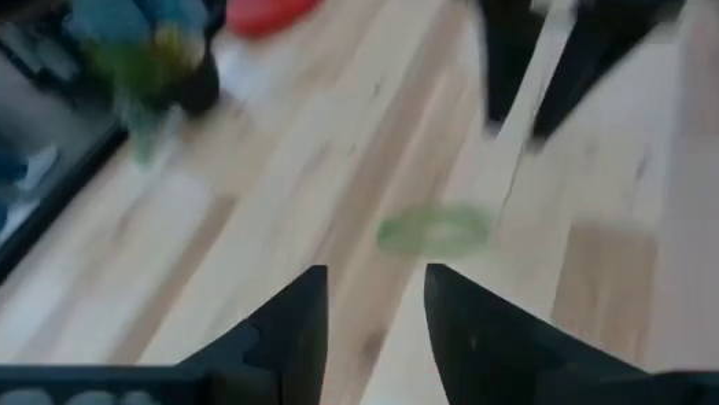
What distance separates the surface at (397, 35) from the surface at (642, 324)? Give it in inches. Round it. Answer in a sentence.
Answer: Going straight from the surface at (397, 35) to the surface at (642, 324) covers 14in.
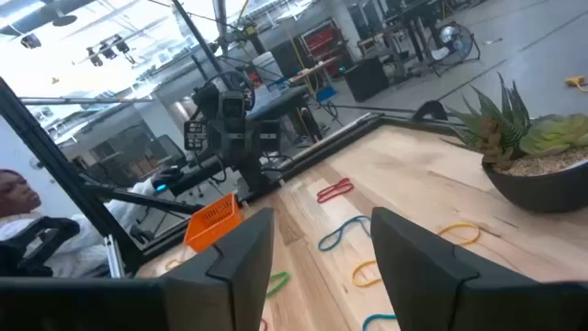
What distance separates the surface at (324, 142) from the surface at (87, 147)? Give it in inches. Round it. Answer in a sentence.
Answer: Going straight from the surface at (324, 142) to the surface at (87, 147) covers 161in.
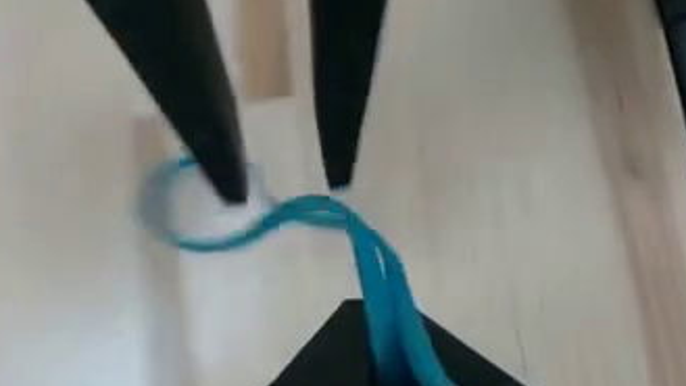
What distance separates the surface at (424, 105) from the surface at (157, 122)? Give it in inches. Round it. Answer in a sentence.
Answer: Going straight from the surface at (424, 105) to the surface at (157, 122) covers 3in.
